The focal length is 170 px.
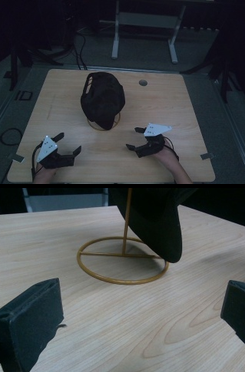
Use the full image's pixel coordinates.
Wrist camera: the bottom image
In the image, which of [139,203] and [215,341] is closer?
[215,341]

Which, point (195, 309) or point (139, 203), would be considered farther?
point (139, 203)

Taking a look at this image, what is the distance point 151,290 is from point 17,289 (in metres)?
0.175

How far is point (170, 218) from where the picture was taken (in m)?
0.186

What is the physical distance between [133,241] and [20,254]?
212mm

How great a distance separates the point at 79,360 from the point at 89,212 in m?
0.457

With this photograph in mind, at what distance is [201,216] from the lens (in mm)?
568

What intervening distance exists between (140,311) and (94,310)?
5.4cm

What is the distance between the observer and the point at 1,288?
21.3 centimetres

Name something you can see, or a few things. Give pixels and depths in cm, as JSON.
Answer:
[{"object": "cap", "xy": [155, 219], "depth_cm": 21.1}]

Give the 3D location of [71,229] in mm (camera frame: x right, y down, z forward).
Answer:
(-116, -114, 381)

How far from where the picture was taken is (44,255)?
28.1cm

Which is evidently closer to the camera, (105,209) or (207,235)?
(207,235)

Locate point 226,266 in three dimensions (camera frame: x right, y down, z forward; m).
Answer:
(0.191, -0.025, 0.299)

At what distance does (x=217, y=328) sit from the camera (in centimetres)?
18.4

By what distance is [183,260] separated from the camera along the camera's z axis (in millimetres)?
304

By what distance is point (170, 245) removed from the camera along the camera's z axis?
0.213 metres

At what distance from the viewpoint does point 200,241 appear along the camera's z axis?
0.383 metres
